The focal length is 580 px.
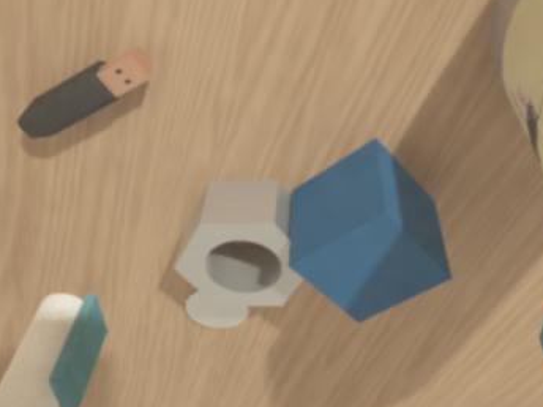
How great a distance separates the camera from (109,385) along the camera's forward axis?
0.277 meters

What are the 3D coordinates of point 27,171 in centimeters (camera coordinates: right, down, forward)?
(-7.8, -1.1, 19.3)

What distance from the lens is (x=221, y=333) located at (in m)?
0.245

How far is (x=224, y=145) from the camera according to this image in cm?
18.0

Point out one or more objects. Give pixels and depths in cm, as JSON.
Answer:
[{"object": "cube", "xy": [366, 234], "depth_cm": 15.5}, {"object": "nut", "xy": [232, 262], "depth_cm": 20.3}, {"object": "plug", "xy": [84, 93], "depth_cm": 15.8}, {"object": "coin", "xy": [213, 314], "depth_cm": 23.4}]

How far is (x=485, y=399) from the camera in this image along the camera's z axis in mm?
268

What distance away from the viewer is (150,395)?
0.281 metres

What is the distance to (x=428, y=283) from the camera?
16.7 centimetres

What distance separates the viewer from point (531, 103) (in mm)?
118

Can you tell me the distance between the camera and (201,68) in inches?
6.41

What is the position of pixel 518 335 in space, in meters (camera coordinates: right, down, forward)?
(0.101, 0.054, 0.235)
